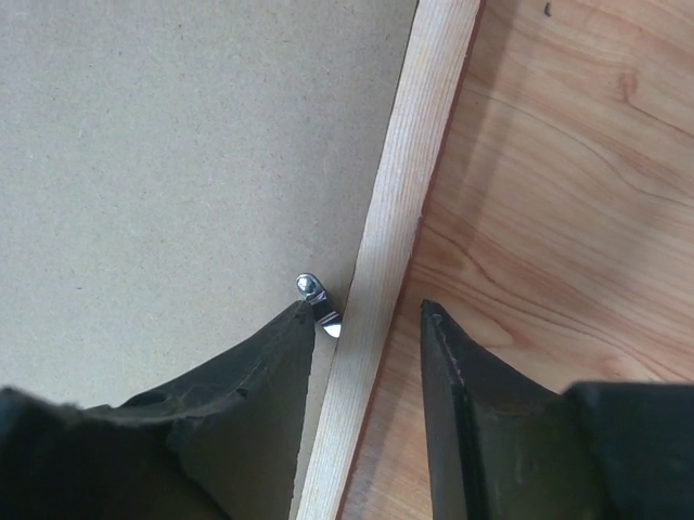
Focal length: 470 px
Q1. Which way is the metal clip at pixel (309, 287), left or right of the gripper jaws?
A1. left

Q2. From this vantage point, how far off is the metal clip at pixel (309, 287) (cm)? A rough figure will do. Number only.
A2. 16

